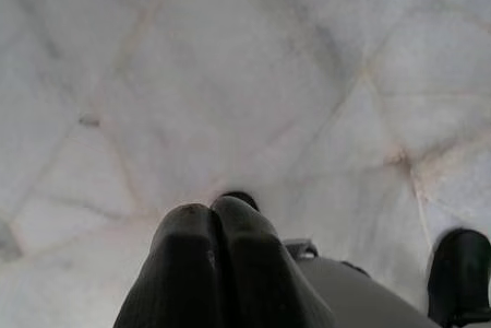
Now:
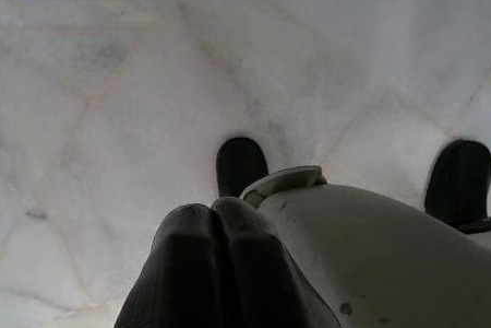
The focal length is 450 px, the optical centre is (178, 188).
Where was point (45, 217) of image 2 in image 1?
[98, 123]
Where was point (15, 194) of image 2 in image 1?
[70, 102]
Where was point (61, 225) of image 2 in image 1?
[113, 132]
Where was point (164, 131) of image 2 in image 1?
[216, 38]
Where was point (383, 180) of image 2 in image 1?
[430, 79]
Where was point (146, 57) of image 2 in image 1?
out of view
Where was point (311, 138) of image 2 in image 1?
[358, 40]
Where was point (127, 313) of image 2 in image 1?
on the gripper
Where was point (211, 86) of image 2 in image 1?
out of view
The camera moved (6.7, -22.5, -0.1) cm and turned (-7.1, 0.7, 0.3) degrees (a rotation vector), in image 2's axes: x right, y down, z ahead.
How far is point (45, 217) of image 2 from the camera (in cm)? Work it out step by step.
Same point in image 1: (98, 123)
Lens distortion: small
Corrected for the turn = (98, 123) rotated by (7.1, -0.7, -0.3) degrees = (90, 65)
Disparity in y = 65 - 217 = -152 px
Pixels from centre = 65 - 188 = -123 px
Depth = (focal length * move down - pixels from centre * move ahead) / disparity = (450 * (-22.5) - (-123) * (-0.1)) / (-152) = (-10125 - 12.3) / (-152) = -10137.3 / (-152) = 66.7 cm
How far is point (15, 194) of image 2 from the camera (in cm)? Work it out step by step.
Same point in image 1: (70, 102)
Lens distortion: small
Corrected for the turn = (70, 102) rotated by (7.1, -0.7, -0.3) degrees = (60, 43)
Disparity in y = 43 - 194 = -151 px
Pixels from centre = 43 - 188 = -145 px
Depth = (focal length * move down - pixels from centre * move ahead) / disparity = (450 * (-22.5) - (-145) * (-0.1)) / (-151) = (-10125 - 14.5) / (-151) = -10139.5 / (-151) = 67.1 cm
